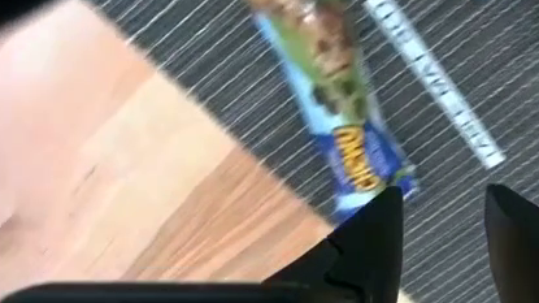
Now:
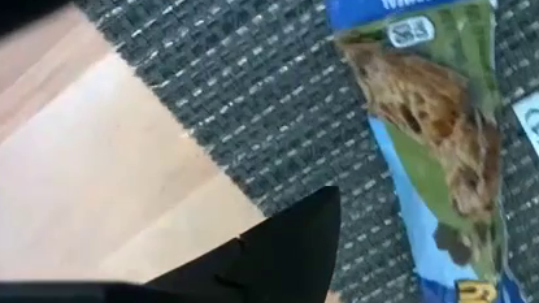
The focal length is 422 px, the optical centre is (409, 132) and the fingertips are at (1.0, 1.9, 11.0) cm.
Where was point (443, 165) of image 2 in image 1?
[307, 40]
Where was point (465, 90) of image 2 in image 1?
out of view
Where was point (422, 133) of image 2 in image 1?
[289, 17]
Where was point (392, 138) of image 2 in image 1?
[271, 24]
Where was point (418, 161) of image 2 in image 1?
[290, 40]
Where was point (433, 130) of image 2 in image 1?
[295, 14]
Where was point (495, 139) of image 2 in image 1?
[341, 17]
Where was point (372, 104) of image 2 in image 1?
[252, 1]
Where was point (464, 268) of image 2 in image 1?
[336, 117]
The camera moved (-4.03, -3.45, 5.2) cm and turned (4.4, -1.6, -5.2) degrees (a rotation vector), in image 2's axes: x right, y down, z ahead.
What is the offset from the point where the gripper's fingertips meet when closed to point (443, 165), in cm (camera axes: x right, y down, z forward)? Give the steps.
Same point in image 1: (307, 40)
Lens distortion: small
Without the rotation = (307, 40) rotated by (-4.4, 1.6, 5.2) degrees = (328, 66)
Shift in x = 328 - 443 = -115 px
Pixels from centre = 328 - 409 = -81 px
Depth = (focal length * move right - pixels from centre * move ahead) / shift = (422 * (-4.03) - (-81) * 5.2) / (-115) = (-1700.66 - (-421.2)) / (-115) = -1279.46 / (-115) = 11.1 cm
Right of the camera = (x - centre x) * depth / focal length = (443 - 409) * 11.1 / 422 = 0.9 cm
Down from the camera = (y - centre y) * depth / focal length = (165 - 132) * 11.1 / 422 = 0.9 cm
From the fingertips = (right, down, depth) - fingertips = (0.9, 0.9, 11.1) - (1.0, 1.9, 11.0) = (-0.1, -1.0, 0.1) cm
Between the fingers? yes
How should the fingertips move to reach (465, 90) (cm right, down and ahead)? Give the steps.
Same point in image 1: out of view, so can't triangulate
Depth by eye ~ 10.6 cm
Right of the camera = (x - centre x) * depth / focal length = (465 - 409) * 10.6 / 422 = 1.4 cm
Down from the camera = (y - centre y) * depth / focal length = (90 - 132) * 10.6 / 422 = -1.1 cm
From the fingertips = (right, down, depth) - fingertips = (1.4, -1.1, 10.6) - (1.0, 1.9, 11.0) = (0.4, -3.0, -0.4) cm
Between the fingers? no
